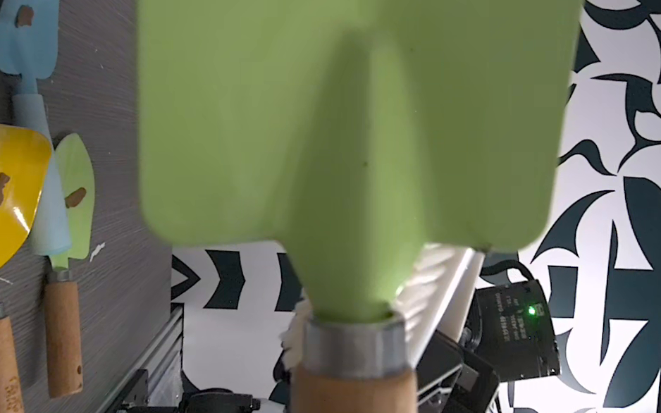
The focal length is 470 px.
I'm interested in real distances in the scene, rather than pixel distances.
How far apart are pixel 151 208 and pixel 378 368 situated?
0.141 feet

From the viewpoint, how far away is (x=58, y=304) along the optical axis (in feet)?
1.21

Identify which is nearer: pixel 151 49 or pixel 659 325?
pixel 151 49

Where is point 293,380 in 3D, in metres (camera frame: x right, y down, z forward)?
(-0.006, 0.029, 0.083)

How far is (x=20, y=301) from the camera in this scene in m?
0.35

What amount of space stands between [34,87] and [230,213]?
0.32 meters

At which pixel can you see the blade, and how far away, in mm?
[357,34], 70 mm

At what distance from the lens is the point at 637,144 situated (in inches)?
34.25

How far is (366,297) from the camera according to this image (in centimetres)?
8.0

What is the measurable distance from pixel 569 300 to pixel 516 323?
704mm

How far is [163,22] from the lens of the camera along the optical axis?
0.06 m

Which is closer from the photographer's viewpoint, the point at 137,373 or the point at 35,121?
the point at 35,121

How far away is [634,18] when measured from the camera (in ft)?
2.78

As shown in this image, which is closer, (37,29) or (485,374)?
(485,374)

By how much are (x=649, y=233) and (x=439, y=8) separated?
1017 millimetres

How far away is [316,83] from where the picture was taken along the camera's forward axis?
2.80 inches

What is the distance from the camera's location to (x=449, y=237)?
0.281 ft

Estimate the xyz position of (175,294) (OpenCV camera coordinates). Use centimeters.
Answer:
(-26.4, 14.2, 82.5)
